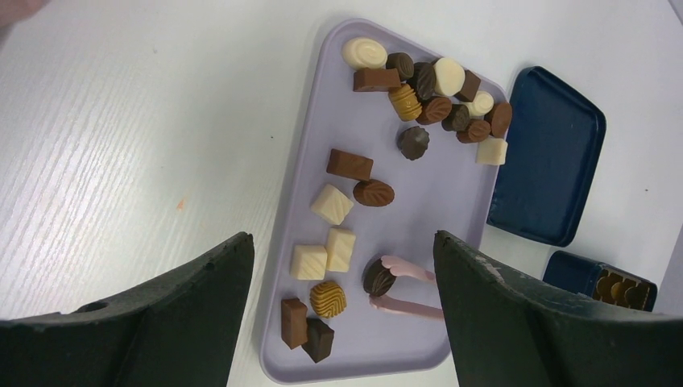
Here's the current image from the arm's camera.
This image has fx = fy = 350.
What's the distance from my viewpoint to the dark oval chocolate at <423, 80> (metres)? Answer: 0.30 m
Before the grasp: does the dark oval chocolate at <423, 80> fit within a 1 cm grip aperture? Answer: nope
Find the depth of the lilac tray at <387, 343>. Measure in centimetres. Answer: 35 cm
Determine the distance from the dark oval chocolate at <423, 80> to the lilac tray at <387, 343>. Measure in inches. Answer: 10 in
